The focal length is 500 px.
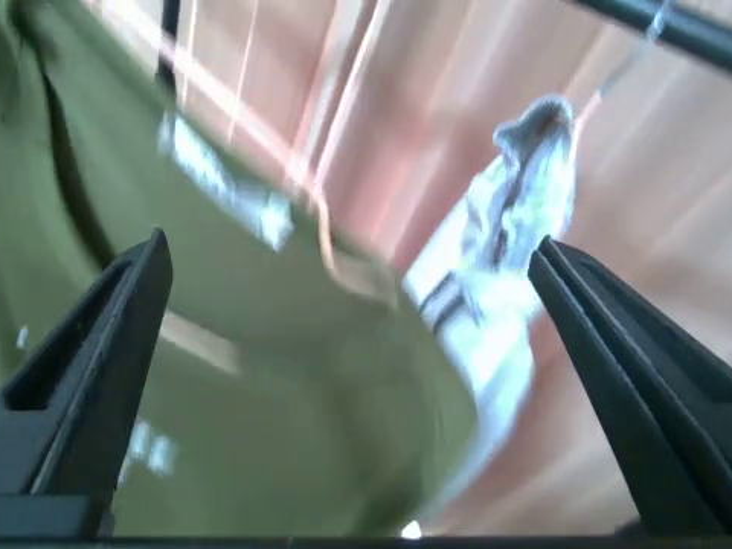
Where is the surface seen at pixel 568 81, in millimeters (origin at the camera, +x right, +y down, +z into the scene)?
(237, -228, 609)

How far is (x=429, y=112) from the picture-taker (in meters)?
0.72

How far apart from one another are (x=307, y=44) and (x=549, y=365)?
61.9 centimetres

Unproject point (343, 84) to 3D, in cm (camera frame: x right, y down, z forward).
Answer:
(-3.5, -29.1, 76.3)

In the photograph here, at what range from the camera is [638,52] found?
563mm

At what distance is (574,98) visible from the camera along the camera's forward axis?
2.024ft

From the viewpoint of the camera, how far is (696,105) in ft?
1.83

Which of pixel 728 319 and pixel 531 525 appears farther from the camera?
pixel 531 525

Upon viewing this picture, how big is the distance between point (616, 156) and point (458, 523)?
32.59 inches

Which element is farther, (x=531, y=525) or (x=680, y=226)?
(x=531, y=525)

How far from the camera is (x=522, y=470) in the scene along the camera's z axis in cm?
94.2

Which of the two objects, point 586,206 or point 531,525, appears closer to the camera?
point 586,206

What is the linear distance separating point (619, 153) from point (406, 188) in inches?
11.80

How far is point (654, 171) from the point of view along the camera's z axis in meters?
0.61

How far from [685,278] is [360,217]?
1.547ft

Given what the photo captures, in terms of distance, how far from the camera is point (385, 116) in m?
0.74

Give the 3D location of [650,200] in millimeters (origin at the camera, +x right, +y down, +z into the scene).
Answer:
(338, -89, 626)

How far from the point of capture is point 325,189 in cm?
88.5

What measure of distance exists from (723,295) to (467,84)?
0.41 metres

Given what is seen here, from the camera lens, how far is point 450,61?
67.4cm

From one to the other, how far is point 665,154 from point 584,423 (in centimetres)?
43.0
